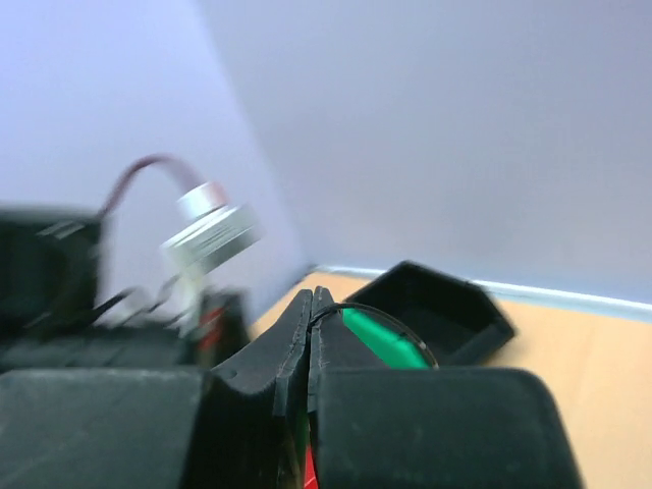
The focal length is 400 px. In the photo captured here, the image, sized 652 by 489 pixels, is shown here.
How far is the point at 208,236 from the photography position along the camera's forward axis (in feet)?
0.734

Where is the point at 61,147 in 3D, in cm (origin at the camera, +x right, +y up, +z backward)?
(-36.9, 13.9, -55.2)

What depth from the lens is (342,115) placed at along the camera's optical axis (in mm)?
619

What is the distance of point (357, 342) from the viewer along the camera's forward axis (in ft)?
0.309

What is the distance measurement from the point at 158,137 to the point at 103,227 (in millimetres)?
469

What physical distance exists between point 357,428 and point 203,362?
22.1cm

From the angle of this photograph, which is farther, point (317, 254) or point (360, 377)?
point (317, 254)

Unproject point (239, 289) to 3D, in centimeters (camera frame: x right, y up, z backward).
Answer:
(-16.8, -8.1, -76.6)

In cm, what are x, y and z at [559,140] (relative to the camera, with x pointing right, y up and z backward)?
(25.8, 11.9, -44.5)

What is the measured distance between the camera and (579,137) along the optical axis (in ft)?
1.412

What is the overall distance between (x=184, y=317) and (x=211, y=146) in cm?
53.8

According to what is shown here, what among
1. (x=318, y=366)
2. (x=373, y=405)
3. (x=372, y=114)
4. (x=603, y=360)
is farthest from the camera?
(x=372, y=114)

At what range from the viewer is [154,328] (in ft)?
0.799

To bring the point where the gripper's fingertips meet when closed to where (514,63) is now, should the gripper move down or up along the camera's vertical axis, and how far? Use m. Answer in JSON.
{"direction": "up", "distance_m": 0.218}

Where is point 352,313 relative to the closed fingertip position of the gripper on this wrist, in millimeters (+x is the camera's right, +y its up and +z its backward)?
(38, -67, -377)

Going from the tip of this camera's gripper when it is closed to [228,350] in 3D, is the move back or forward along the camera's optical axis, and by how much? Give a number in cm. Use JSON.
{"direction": "forward", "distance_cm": 9.2}

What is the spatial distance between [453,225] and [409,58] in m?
0.242

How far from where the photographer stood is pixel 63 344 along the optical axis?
225 mm

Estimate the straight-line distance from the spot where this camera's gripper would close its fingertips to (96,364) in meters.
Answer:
0.152

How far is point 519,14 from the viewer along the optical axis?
0.406m

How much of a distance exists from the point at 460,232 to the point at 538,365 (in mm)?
218

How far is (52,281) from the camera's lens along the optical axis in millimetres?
216

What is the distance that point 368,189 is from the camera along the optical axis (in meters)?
0.671

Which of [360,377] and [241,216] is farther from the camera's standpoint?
[241,216]

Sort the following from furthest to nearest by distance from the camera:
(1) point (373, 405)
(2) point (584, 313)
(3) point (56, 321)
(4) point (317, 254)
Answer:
(4) point (317, 254) > (2) point (584, 313) > (3) point (56, 321) > (1) point (373, 405)

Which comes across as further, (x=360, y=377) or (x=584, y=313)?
(x=584, y=313)

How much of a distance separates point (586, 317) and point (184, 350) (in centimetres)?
47.3
